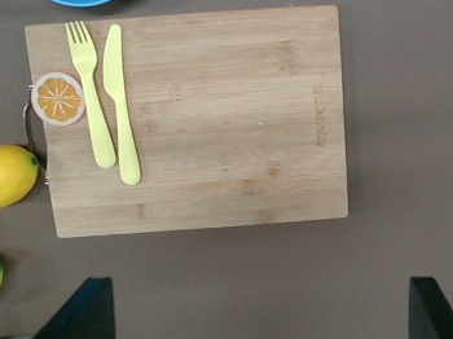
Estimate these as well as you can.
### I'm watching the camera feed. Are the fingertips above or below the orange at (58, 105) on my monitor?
Below

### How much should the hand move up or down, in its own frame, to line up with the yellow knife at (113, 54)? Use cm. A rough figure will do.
Up: 8 cm

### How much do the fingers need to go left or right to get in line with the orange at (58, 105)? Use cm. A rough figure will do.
Left: 24 cm

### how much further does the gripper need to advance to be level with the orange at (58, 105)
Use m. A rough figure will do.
0.37 m

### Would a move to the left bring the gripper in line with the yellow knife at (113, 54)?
Yes

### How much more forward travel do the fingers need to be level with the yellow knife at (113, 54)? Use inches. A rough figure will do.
14 in

